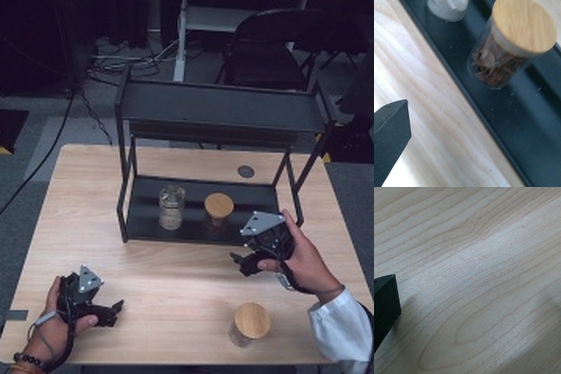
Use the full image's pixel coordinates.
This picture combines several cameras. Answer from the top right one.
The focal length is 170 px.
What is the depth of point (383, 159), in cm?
6.7
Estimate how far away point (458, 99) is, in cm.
21.5
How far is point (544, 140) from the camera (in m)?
0.216
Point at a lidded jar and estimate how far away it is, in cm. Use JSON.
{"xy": [513, 44], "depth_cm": 14.3}
